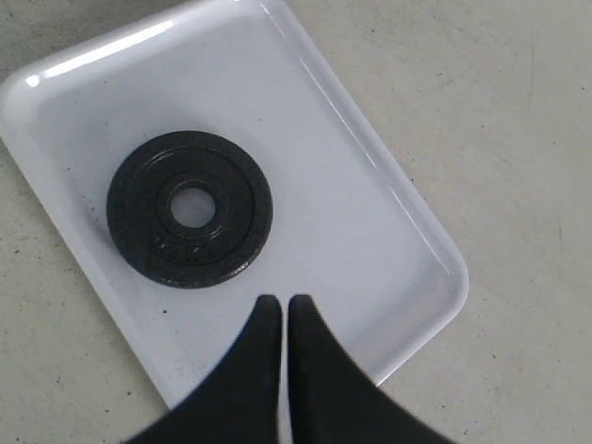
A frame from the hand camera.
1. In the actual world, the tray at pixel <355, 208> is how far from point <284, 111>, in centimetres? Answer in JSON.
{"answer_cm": 8}
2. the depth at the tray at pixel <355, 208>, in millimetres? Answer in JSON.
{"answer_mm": 307}
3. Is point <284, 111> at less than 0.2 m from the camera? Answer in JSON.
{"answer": false}
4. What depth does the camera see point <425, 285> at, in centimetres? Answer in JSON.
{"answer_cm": 31}
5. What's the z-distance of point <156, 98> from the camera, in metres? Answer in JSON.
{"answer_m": 0.29}
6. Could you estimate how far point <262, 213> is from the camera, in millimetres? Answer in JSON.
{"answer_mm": 273}
